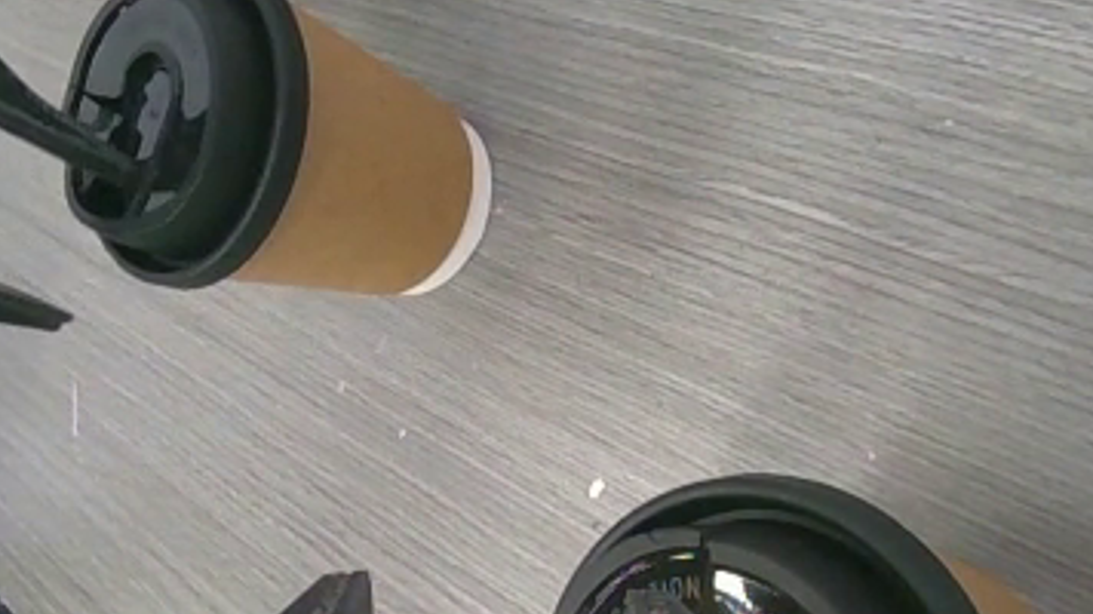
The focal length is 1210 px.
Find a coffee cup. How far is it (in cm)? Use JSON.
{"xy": [302, 164], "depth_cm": 30.6}
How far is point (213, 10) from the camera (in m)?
0.299
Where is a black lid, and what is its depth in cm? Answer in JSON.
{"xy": [191, 56], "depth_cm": 29.9}
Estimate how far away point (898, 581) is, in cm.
18.8
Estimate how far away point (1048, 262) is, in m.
0.272
